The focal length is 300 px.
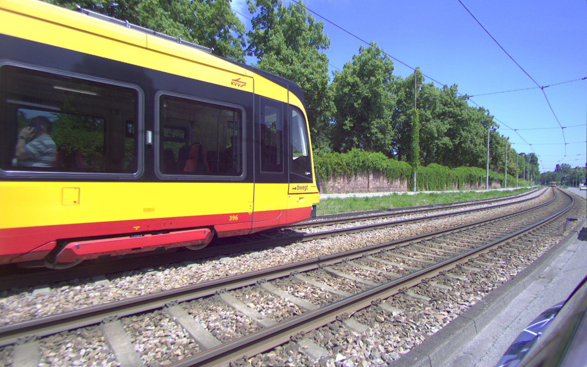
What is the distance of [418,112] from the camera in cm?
3777

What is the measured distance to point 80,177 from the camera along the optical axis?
382 centimetres

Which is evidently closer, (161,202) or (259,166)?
(161,202)

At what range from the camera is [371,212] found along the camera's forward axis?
507 inches

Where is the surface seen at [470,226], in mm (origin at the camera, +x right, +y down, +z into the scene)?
(5904, 1448, 9931)

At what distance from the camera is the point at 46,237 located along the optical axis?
364cm

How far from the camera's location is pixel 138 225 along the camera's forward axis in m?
4.30

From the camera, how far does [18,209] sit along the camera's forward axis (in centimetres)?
348

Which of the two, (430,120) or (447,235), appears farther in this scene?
(430,120)

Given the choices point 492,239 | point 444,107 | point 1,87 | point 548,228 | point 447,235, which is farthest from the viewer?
point 444,107

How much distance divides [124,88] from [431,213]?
44.5 feet

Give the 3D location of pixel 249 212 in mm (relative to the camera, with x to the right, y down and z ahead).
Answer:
(-738, 562, 5501)

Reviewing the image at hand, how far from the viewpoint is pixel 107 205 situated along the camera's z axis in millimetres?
4076

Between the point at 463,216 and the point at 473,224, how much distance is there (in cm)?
247

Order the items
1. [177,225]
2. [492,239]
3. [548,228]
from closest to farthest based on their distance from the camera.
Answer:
1. [177,225]
2. [492,239]
3. [548,228]

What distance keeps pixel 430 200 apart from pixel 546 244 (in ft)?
36.8

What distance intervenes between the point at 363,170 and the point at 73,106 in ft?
75.8

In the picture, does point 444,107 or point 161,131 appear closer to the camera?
point 161,131

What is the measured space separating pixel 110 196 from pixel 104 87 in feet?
4.55

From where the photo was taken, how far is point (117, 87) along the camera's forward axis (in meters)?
4.20

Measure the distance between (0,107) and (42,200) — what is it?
1067mm

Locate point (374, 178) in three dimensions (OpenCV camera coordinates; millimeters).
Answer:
(7662, -106, 27522)

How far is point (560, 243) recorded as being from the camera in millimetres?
6943
